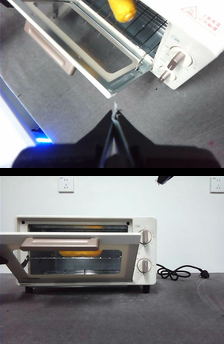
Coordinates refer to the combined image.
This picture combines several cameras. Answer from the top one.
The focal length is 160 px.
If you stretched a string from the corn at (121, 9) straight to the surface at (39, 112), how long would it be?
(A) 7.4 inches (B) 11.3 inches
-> (B)
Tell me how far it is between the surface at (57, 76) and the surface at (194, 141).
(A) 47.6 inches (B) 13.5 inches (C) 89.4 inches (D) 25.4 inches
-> (B)
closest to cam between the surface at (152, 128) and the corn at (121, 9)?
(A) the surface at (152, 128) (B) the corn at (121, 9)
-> (B)
